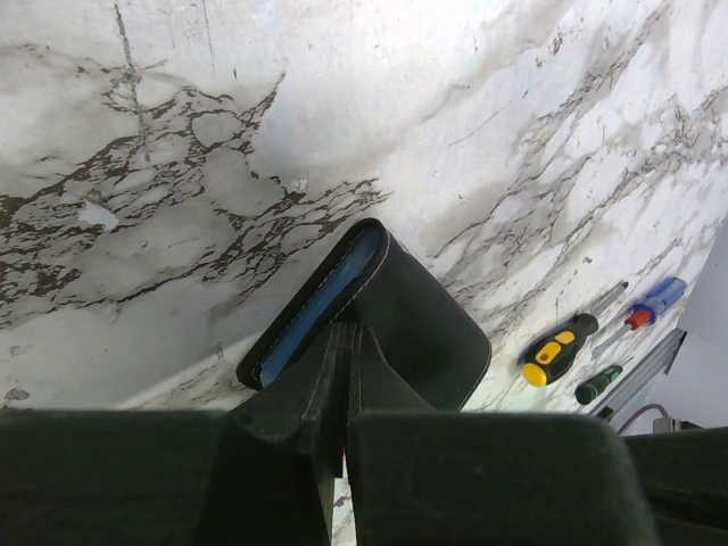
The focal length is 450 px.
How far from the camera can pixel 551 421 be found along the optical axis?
33mm

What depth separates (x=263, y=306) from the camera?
14.8 cm

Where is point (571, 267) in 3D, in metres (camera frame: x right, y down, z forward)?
(0.139, -0.007, 0.302)

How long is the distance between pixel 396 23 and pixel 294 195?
6.0 cm

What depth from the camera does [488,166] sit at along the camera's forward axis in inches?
7.55

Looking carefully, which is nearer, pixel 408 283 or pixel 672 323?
pixel 408 283

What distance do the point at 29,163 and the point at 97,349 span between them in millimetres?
51

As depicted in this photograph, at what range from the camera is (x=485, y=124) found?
0.179 metres

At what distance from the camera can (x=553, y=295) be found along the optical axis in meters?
0.301

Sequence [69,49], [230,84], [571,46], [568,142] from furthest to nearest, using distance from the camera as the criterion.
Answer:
[568,142]
[571,46]
[230,84]
[69,49]

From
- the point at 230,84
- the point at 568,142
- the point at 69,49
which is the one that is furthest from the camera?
the point at 568,142

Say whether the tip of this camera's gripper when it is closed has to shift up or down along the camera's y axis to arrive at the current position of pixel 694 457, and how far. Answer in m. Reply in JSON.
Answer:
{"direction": "down", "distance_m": 0.027}

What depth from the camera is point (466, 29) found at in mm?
151

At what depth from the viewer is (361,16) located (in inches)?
4.89

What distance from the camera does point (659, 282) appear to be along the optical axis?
1.561 ft

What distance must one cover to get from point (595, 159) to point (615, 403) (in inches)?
19.09

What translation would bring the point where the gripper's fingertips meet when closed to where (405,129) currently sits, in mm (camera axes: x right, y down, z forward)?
(20, -70, 4)

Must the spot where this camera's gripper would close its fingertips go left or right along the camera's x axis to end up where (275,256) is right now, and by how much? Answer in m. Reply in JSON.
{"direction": "left", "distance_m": 0.022}

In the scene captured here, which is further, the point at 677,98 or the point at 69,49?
the point at 677,98

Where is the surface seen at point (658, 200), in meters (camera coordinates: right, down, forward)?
(0.233, -0.062, 0.355)

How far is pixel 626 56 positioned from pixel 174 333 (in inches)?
9.77

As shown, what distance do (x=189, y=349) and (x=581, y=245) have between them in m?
0.256

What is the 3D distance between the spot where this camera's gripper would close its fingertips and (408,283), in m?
0.029

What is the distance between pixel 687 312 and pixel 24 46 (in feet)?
2.614

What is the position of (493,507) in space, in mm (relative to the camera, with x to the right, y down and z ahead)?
(8, 15, 29)

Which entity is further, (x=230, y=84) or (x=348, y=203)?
(x=348, y=203)

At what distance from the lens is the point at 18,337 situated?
0.104 metres
